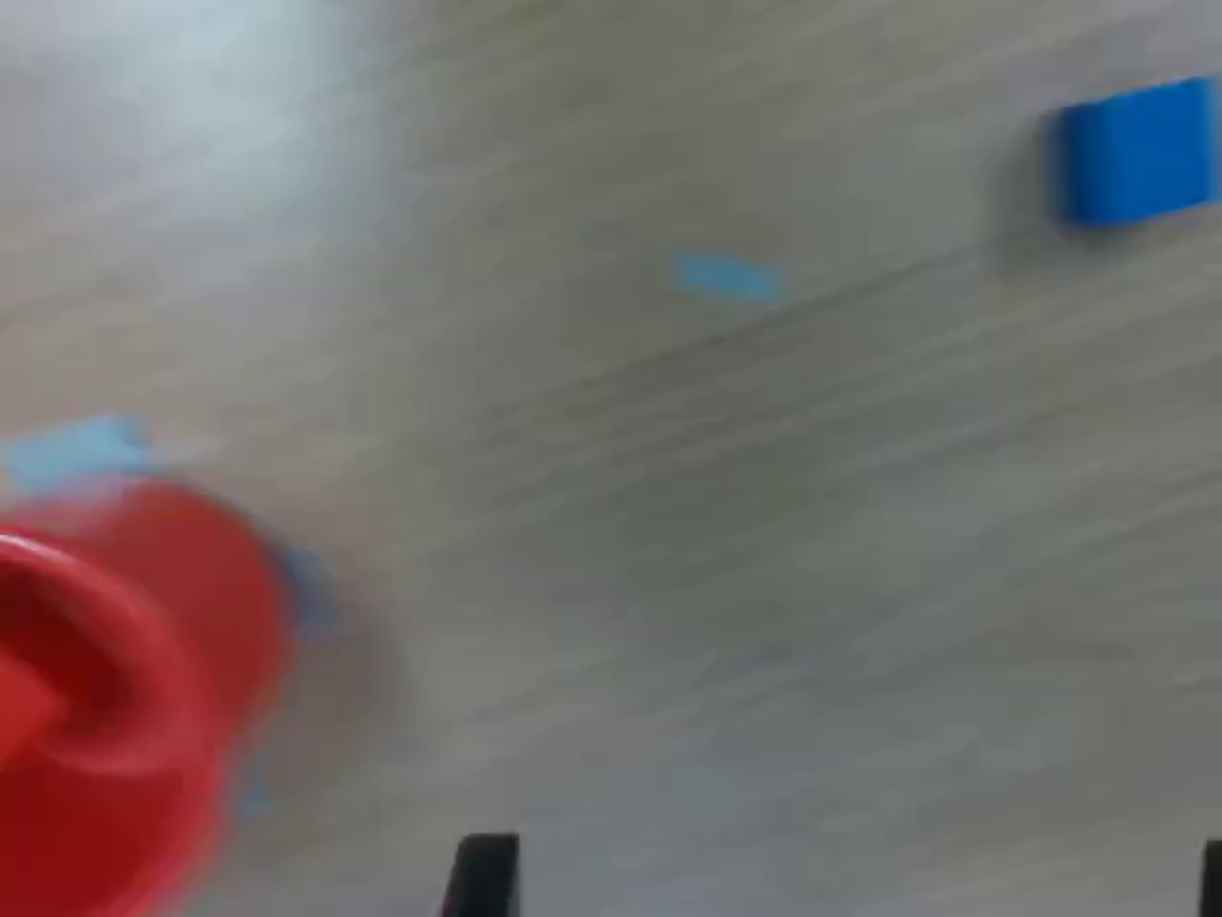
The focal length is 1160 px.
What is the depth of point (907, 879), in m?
0.31
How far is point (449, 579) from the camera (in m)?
0.29
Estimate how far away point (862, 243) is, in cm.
27.2
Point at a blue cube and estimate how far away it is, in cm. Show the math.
Location: (1138, 148)
Endpoints: (1127, 93), (1153, 215)
Span in the image = sqrt((1153 - 1127)^2 + (215 - 93)^2) = 125 px
Actual span: about 2.5 cm
Distance from the camera = focal length * actual span / span in the image = 1160 * 2.5 / 125 = 23.2 cm
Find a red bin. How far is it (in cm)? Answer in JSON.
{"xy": [142, 593], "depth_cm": 21.5}
